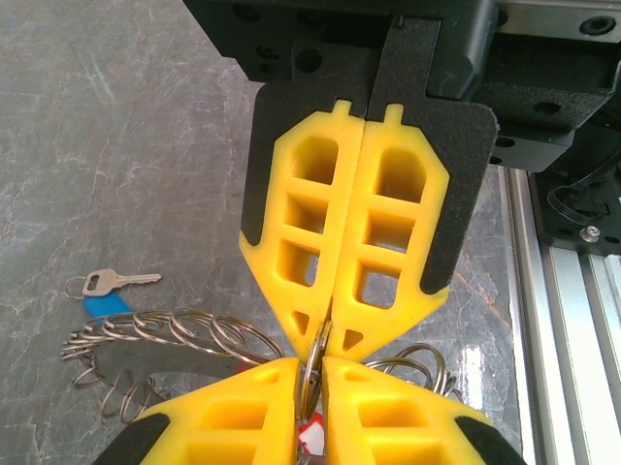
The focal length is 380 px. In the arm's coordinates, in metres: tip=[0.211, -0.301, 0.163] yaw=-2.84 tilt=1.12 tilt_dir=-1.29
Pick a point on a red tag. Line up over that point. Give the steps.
Red tag: at (309, 445)
Spot straight below the gripper: (310, 374)
Offset right in the picture ≈ 0.003 m
Offset up in the picture ≈ 0.007 m (measured in the arm's xy plane; from this camera angle, the point appears below the landing spot)
Picture right, in the arm's axes = (cos(yaw), sin(yaw)) = (cos(-2.84), sin(-2.84)) = (-0.955, -0.297)
Picture up, in the arm's axes = (-sin(yaw), cos(yaw)) = (0.297, -0.955)
Move = offset right × picture right + offset up × picture up = 0.003 × (-0.955, -0.297) + 0.007 × (0.297, -0.955) = (-0.001, -0.008) m
Goal = tip + move = (0.211, -0.301) + (-0.001, -0.008) = (0.210, -0.309) m
Distance to move = √((-0.001)² + (-0.008)²) = 0.008 m
Lined up already (within 0.02 m)? 0.008 < 0.02, so yes
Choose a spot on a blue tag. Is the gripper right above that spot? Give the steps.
Blue tag: at (98, 307)
Spot straight below the gripper: (310, 374)
Offset right in the picture ≈ -0.143 m
Offset up in the picture ≈ 0.092 m
Picture right, in the arm's axes = (cos(yaw), sin(yaw)) = (cos(-2.84), sin(-2.84)) = (-0.955, -0.297)
Picture up, in the arm's axes = (-sin(yaw), cos(yaw)) = (0.297, -0.955)
Move = offset right × picture right + offset up × picture up = -0.143 × (-0.955, -0.297) + 0.092 × (0.297, -0.955) = (0.164, -0.045) m
Goal = tip + move = (0.211, -0.301) + (0.164, -0.045) = (0.375, -0.346) m
Distance to move = √(0.164² + (-0.045)²) = 0.170 m
Lined up (within 0.02 m)? 0.170 ≥ 0.02, so no
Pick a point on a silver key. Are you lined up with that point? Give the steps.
Silver key: at (102, 281)
Spot straight below the gripper: (310, 374)
Offset right in the picture ≈ -0.148 m
Offset up in the picture ≈ 0.113 m
Picture right, in the arm's axes = (cos(yaw), sin(yaw)) = (cos(-2.84), sin(-2.84)) = (-0.955, -0.297)
Picture up, in the arm's axes = (-sin(yaw), cos(yaw)) = (0.297, -0.955)
Move = offset right × picture right + offset up × picture up = -0.148 × (-0.955, -0.297) + 0.113 × (0.297, -0.955) = (0.175, -0.064) m
Goal = tip + move = (0.211, -0.301) + (0.175, -0.064) = (0.386, -0.365) m
Distance to move = √(0.175² + (-0.064)²) = 0.186 m
Lined up (within 0.02 m)? 0.186 ≥ 0.02, so no
